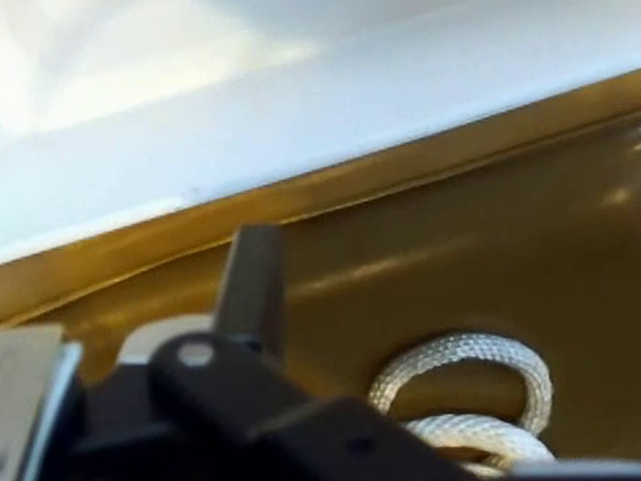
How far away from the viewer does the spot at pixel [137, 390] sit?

4.7 inches

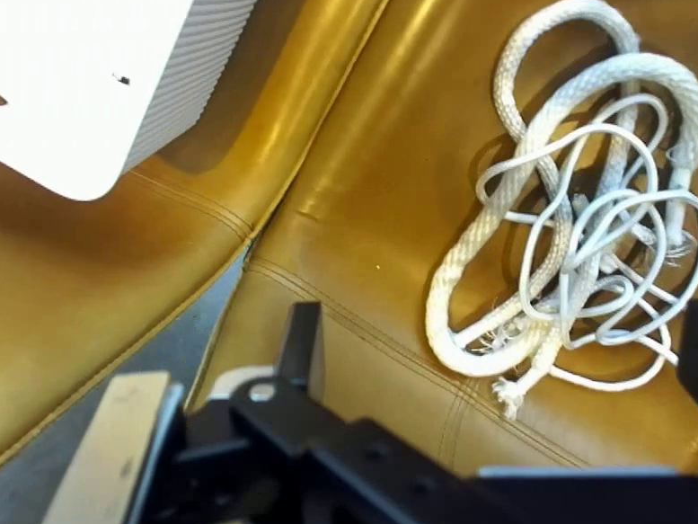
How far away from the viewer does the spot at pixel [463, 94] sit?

19.0 inches

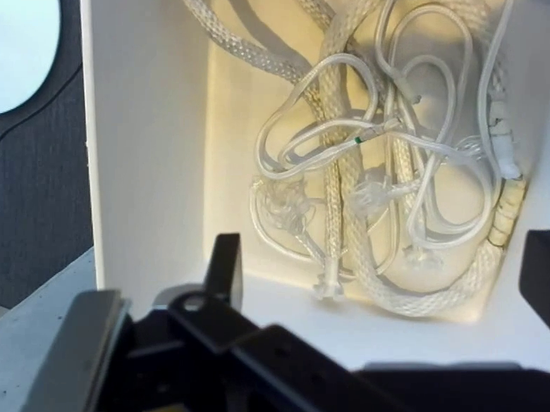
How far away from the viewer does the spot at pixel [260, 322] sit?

17.6 inches

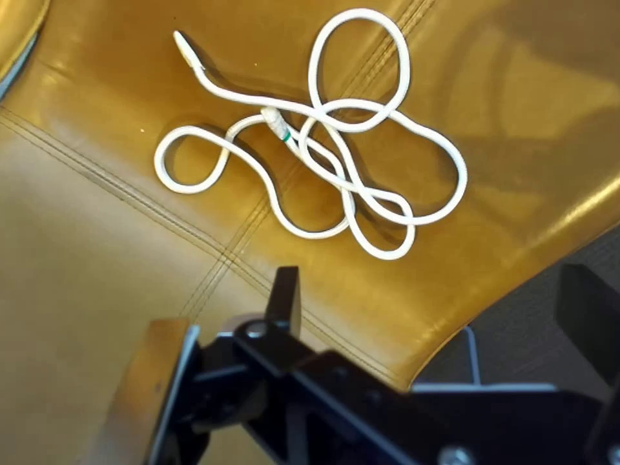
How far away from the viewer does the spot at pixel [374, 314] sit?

16.5 inches

